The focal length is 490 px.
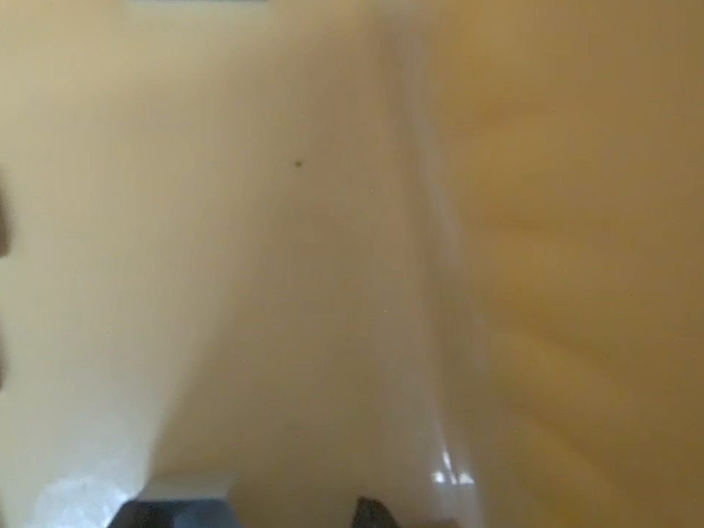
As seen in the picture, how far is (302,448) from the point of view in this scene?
0.318 ft

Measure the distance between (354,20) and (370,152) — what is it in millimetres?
21

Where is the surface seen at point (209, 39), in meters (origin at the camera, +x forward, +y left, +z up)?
(0.083, 0.026, 0.037)

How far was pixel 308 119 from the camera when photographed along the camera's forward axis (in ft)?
0.286

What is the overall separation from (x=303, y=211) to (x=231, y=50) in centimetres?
3.0

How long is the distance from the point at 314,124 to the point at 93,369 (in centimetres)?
6.1

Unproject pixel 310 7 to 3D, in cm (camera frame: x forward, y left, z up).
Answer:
(8.4, 0.8, 4.1)

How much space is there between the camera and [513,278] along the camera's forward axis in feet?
0.286

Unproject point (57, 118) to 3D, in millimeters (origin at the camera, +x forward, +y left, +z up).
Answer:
(82, 55, 25)

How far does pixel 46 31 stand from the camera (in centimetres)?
7.9

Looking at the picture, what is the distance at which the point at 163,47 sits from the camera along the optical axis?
0.270 ft

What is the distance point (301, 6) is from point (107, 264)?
0.056m

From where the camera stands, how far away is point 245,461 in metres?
0.096

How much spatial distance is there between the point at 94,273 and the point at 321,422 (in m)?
0.051

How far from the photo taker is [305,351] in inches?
3.70

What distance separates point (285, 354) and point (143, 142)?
0.150ft

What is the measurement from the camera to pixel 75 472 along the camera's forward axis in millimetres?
92

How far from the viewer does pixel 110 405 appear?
0.299ft
